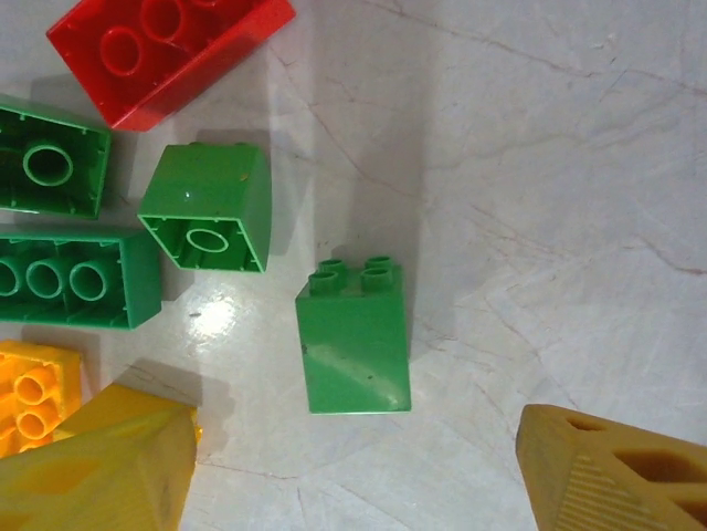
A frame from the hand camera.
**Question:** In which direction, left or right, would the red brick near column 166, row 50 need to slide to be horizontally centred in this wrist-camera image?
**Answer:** right

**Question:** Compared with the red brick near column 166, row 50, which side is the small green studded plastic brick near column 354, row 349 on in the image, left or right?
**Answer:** right

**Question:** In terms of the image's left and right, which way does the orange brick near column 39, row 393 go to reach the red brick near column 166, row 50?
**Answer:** right

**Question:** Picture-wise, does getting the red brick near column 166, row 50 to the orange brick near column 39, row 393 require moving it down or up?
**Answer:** down

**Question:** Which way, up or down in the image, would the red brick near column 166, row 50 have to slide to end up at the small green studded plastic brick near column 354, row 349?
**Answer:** down

